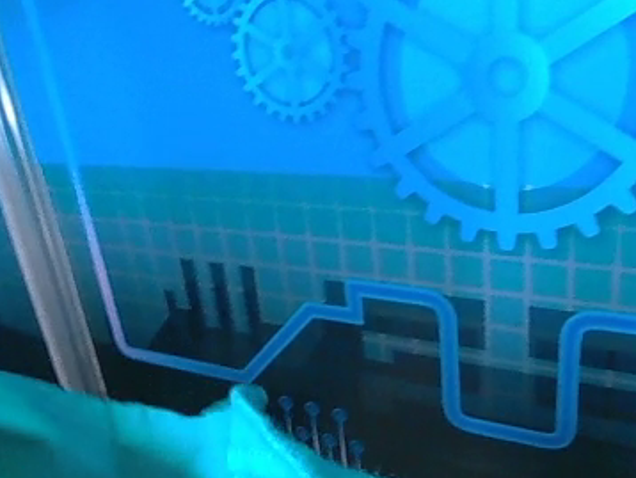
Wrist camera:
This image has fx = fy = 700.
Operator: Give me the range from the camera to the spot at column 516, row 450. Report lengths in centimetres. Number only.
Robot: 66.3
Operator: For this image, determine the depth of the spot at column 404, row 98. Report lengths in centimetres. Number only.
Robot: 60.9
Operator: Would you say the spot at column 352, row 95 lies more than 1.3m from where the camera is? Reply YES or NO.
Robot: NO
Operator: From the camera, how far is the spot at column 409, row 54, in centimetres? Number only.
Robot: 59.2
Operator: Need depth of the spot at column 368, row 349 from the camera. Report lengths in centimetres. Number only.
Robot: 72.1
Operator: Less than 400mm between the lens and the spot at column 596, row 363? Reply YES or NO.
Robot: NO
